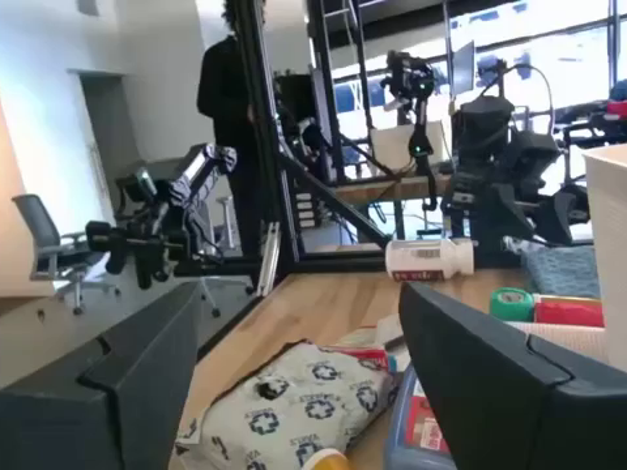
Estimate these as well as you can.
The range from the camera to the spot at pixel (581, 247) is 0.67 m.
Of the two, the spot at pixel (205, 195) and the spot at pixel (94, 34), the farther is the spot at pixel (94, 34).
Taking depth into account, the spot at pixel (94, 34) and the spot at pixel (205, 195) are 4.19 m apart.
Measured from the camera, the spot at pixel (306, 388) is 0.39 m away.
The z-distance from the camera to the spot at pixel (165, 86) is 4.36 m.
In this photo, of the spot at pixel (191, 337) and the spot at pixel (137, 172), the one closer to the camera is the spot at pixel (191, 337).
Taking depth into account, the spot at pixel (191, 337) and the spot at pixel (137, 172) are 0.82 m apart.
